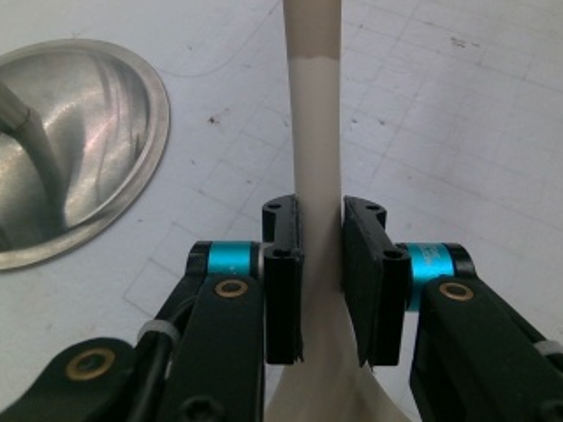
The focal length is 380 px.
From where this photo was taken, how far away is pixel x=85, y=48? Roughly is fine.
23 cm
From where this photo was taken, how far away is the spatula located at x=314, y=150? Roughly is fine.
9 cm
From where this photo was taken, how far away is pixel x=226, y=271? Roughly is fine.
8 cm
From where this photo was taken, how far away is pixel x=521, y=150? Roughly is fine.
18 cm
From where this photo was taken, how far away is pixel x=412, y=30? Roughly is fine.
22 cm
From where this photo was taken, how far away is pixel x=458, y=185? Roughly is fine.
18 cm
